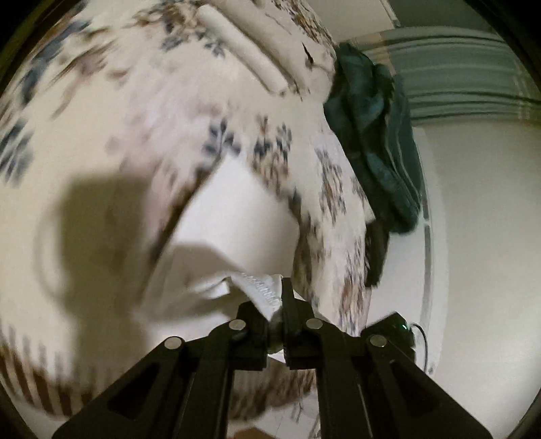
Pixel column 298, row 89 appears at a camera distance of 44.8 cm.
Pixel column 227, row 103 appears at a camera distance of 27.4 cm.
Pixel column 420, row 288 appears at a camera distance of 82.0 cm.
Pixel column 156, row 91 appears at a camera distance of 18.0 cm.
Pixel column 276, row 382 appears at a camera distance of 33.4 cm.
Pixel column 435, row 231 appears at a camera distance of 88.2 cm.
